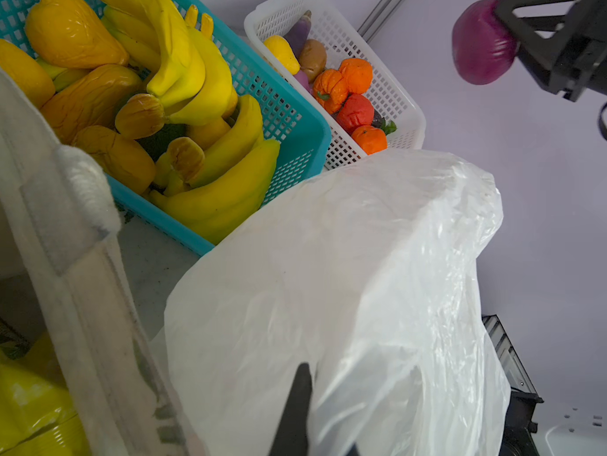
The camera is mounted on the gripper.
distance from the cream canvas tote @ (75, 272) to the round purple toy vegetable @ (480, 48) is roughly 36 cm
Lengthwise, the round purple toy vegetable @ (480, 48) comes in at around 7 cm.
